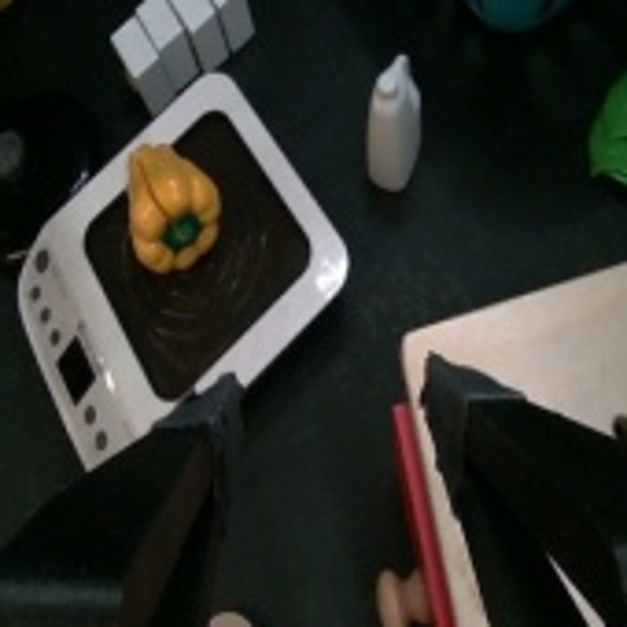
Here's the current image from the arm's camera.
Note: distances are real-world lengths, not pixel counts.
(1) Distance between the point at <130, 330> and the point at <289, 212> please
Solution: 0.110 m
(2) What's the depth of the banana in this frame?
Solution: I can't tell, because I don't see any banana.
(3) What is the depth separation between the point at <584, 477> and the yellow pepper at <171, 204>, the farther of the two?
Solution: 0.231 m
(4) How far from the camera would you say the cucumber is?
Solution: I can't spot any cucumber.
